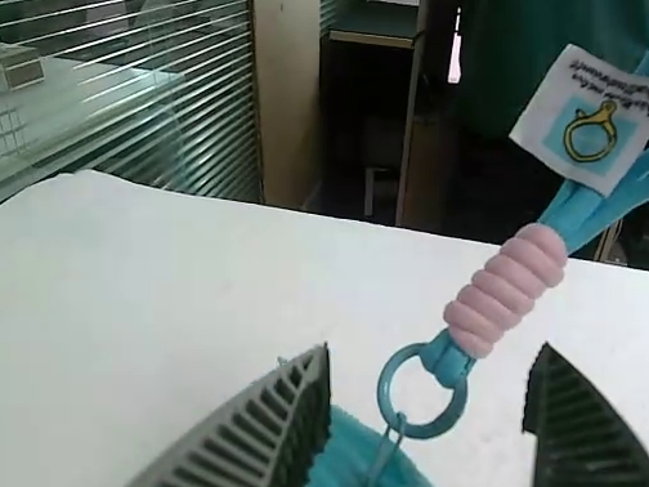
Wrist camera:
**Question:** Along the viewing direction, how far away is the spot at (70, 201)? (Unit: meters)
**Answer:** 0.707

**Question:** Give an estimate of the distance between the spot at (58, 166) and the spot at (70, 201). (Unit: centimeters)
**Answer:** 10.9

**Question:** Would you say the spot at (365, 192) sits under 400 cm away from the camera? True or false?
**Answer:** true

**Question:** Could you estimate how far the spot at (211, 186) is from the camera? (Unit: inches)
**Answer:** 45.3

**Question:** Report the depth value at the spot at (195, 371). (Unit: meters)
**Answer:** 0.459

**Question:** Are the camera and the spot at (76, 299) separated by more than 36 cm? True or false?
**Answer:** true

